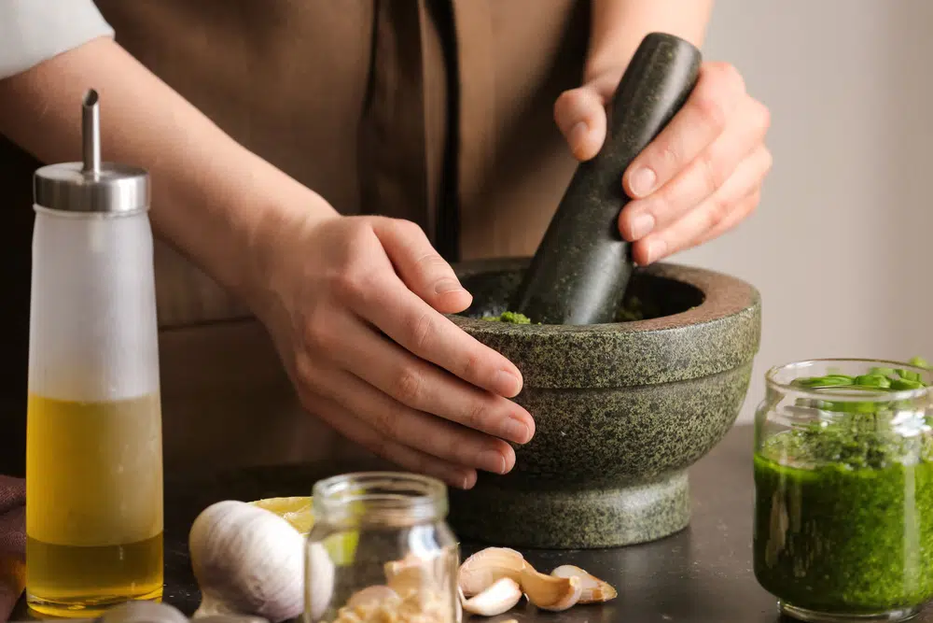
How wide is the garlic clove at [489, 569] where the fingers would close on it? -> 0.6 in
Give the true size of the glass bottle at [93, 389] along its longest axis. -> 8.7 in
Quick one: is the stone mortar and pestle at [604, 354] under 9 in wide? Write 1 for yes and 0 for no. -> 1
Estimate the bottle cap at [91, 176]'s real width, not how big it looks in the image. -> 1.9 in
0.9 in of clearance, enough for the glass bottle at [93, 389]? Write 1 for yes and 0 for no. -> 0
